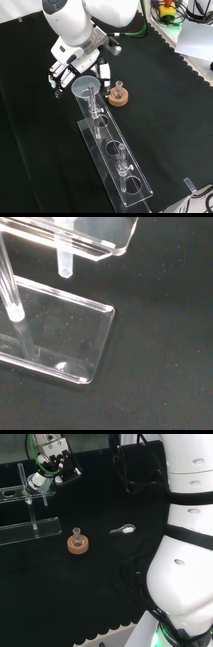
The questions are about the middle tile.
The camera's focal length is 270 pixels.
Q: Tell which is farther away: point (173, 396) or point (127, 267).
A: point (127, 267)
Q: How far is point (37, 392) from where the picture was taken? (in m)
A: 0.269 m
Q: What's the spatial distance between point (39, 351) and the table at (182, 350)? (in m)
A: 0.160 m
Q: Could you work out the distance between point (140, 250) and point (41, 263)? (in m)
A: 0.137 m
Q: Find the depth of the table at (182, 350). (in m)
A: 0.312 m
